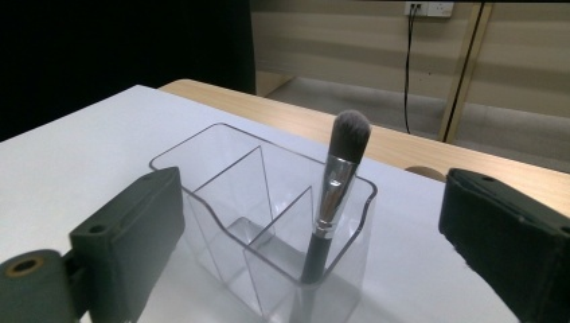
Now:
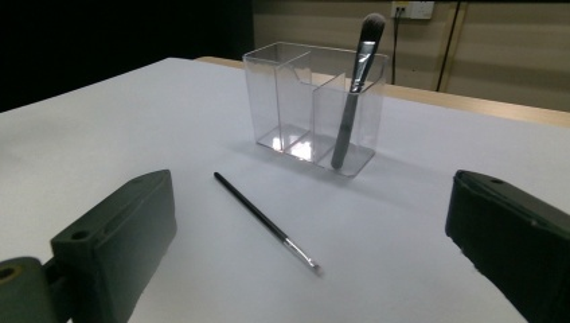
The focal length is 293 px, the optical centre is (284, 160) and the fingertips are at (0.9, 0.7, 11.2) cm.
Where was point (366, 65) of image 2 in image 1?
[338, 199]
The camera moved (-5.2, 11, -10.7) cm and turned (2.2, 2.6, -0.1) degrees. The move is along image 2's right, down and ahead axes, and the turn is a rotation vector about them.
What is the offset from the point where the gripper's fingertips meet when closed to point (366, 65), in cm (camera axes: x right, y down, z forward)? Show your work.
In image 1: (338, 199)
Lens distortion: small
Without the rotation = (338, 199) rotated by (-2.2, -2.6, 0.1) degrees = (325, 210)
Disparity in y = 210 - 65 = 145 px
Pixels from centre = 210 - 160 = 50 px
Depth = (focal length * move down - pixels from centre * move ahead) / disparity = (293 * 11 - 50 * (-10.7)) / 145 = (3223 - (-535)) / 145 = 3758 / 145 = 25.9 cm
Right of the camera = (x - centre x) * depth / focal length = (366 - 284) * 25.9 / 293 = 7.2 cm
Down from the camera = (y - centre y) * depth / focal length = (65 - 160) * 25.9 / 293 = -8.4 cm
From the fingertips = (right, down, depth) - fingertips = (7.2, -8.4, 25.9) - (0.9, 0.7, 11.2) = (6.3, -9.1, 14.7) cm
Is that point where the fingertips would close? no
